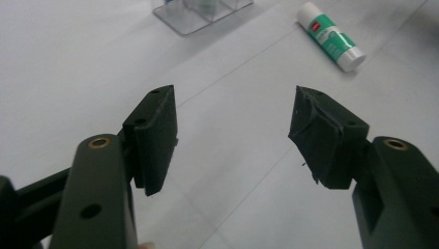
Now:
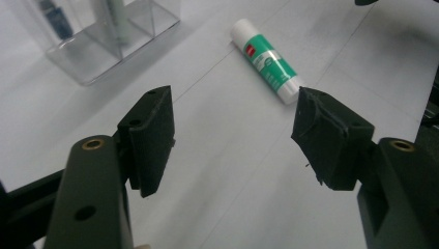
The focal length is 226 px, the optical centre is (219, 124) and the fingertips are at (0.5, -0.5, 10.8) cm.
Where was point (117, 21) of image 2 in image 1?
out of view
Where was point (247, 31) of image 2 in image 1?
[313, 11]
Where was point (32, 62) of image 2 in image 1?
[143, 17]
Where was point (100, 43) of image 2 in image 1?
[194, 9]
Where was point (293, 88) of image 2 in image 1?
[354, 55]
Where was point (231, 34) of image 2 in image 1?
[297, 15]
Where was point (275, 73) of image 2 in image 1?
[338, 44]
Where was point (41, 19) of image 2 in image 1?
out of view
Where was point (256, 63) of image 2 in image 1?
[320, 37]
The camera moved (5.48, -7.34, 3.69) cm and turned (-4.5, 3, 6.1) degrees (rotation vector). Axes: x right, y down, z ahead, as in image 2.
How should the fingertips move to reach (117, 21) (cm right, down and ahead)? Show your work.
Same point in image 1: out of view, so can't triangulate
Depth: about 18.1 cm
Right of the camera: about -8.3 cm
Down from the camera: about -8.4 cm
Offset = (right, down, depth) - fingertips = (-8.3, -8.4, 18.1) - (0.5, -0.5, 10.8) = (-8.8, -7.9, 7.3) cm
If I closed now, would that point be between the fingertips? no
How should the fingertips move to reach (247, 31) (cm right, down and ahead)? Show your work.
Same point in image 1: (313, 11)
Lens distortion: small
Corrected for the turn = (313, 11) rotated by (4.5, -3, -6.1) degrees = (290, -19)
Shift in y = -19 - 31 = -50 px
Pixels from centre = -19 - 124 = -143 px
Depth = (focal length * move down - pixels from centre * move ahead) / shift = (226 * (-7.34) - (-143) * 3.69) / (-50) = (-1658.84 - (-527.67)) / (-50) = -1131.17 / (-50) = 22.6 cm
Right of the camera = (x - centre x) * depth / focal length = (247 - 219) * 22.6 / 226 = 2.8 cm
Down from the camera = (y - centre y) * depth / focal length = (31 - 124) * 22.6 / 226 = -9.3 cm
Offset = (right, down, depth) - fingertips = (2.8, -9.3, 22.6) - (0.5, -0.5, 10.8) = (2.3, -8.8, 11.8) cm
If I closed now, would that point be between the fingertips? no
